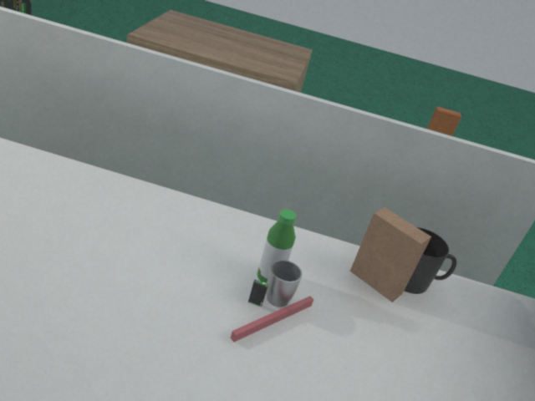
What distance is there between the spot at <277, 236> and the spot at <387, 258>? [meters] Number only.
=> 0.233
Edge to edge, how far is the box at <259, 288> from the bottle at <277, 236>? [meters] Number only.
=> 0.055
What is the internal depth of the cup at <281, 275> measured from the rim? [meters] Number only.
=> 0.067
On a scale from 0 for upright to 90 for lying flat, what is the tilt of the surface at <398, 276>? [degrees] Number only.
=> 0
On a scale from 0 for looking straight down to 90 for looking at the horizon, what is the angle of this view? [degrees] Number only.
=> 57
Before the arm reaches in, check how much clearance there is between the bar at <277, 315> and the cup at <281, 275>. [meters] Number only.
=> 0.008
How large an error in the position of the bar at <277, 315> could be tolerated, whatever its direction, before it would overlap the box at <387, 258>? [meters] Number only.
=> 0.148
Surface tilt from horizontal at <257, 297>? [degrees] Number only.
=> 90
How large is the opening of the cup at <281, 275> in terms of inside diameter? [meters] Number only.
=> 0.054
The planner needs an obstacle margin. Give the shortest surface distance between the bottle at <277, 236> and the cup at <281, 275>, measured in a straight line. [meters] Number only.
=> 0.005
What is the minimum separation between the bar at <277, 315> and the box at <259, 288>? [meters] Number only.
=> 0.031
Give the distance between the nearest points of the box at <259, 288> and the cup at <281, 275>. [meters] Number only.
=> 0.007
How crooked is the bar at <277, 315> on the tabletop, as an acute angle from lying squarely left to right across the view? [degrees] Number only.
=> 38
